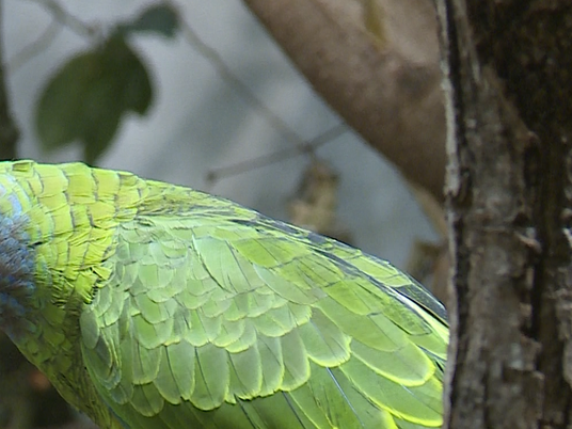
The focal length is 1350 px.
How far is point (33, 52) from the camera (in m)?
1.136
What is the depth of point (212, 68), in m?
1.155
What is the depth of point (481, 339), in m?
0.399
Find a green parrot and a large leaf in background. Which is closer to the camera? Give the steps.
Green parrot: pixel (191, 349), depth ≈ 53.6 cm
Large leaf in background: pixel (93, 98), depth ≈ 94.3 cm
Comparison: 53.6 < 94.3
Closer to the camera: green parrot
